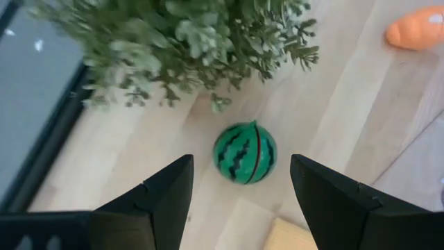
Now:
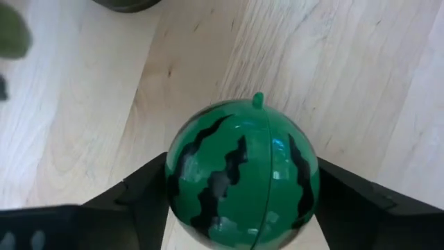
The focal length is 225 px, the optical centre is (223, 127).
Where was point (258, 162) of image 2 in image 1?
[256, 138]
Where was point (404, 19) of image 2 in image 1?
[321, 90]
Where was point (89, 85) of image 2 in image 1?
[167, 97]
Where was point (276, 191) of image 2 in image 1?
[261, 148]
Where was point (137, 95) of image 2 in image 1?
[193, 106]
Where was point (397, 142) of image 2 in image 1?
[313, 145]
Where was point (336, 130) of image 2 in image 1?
[288, 136]
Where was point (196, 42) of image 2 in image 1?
[227, 85]
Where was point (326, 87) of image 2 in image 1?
[285, 116]
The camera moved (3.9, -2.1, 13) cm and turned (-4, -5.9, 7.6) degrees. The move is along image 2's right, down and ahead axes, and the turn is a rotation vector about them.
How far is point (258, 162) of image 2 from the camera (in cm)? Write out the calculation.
Match in image 1: (256, 138)
Lens distortion: small
Without the rotation = (256, 138) rotated by (4, 5.9, -7.6) degrees = (280, 116)
Parallax in y = 116 − 162 = -46 px
Pixels from centre = 116 − 127 = -11 px
Depth = (focal length × move down − pixels from centre × move ahead) ÷ parallax = (225 × (-2.1) − (-11) × 13) ÷ (-46) = (-472.5 − (-143)) ÷ (-46) = -329.5 ÷ (-46) = 7.2 cm
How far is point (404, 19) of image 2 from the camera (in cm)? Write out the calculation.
Match in image 1: (321, 90)
Lens distortion: small
Without the rotation = (321, 90) rotated by (4, 5.9, -7.6) degrees = (344, 56)
Parallax in x = 344 − 404 = -60 px
Pixels from centre = 344 − 223 = 121 px
Depth = (focal length × move right − pixels from centre × move ahead) ÷ parallax = (225 × 3.9 − 121 × 13) ÷ (-60) = (877.5 − 1573) ÷ (-60) = -695.5 ÷ (-60) = 11.6 cm
